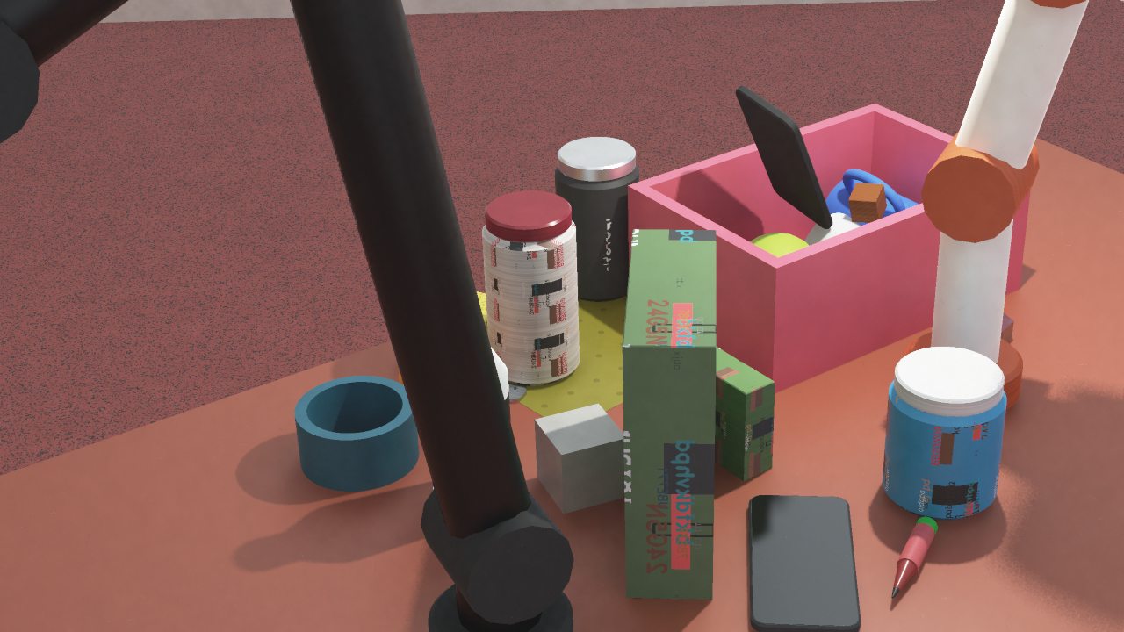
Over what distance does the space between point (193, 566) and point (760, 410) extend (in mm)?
440

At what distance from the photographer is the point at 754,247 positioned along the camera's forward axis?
1446mm

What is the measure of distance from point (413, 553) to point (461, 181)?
2139 millimetres

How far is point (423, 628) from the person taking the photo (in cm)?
122.0

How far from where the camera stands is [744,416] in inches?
52.51

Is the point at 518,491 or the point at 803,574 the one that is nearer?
the point at 518,491

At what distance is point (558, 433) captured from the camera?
1.332 metres

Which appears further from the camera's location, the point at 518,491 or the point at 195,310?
the point at 195,310

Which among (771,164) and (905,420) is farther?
(771,164)

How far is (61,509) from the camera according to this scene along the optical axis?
1.358 m

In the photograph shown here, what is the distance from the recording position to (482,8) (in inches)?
166.13

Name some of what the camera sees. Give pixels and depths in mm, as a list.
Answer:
- marker (914, 552): 1253 mm
- cube (867, 202): 1566 mm

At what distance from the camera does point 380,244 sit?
3.259ft

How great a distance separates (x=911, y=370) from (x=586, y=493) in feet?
0.854

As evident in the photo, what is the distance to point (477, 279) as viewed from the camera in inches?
119.47

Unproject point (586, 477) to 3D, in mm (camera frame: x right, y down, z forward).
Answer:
(18, 123, 1326)

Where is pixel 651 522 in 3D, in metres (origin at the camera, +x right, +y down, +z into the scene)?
(0.061, 0.143, 1.208)

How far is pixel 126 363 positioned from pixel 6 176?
0.841 m
